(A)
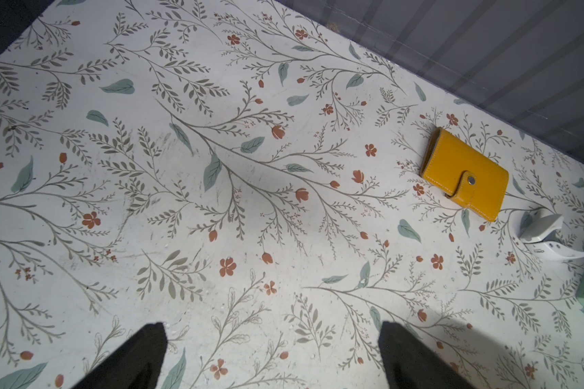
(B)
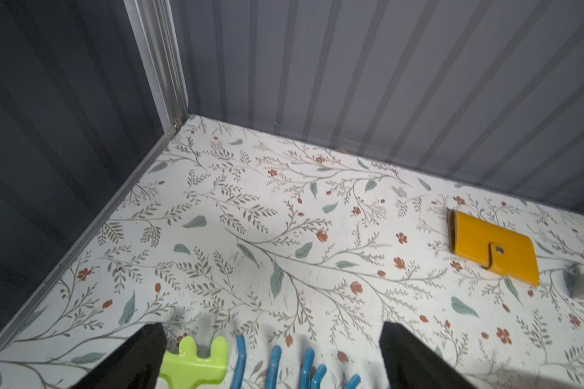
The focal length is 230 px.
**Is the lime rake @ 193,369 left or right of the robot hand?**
I'd say left.

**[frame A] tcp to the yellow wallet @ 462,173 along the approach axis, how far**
Approx. 20.2 centimeters.

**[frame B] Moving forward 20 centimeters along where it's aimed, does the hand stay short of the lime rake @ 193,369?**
no

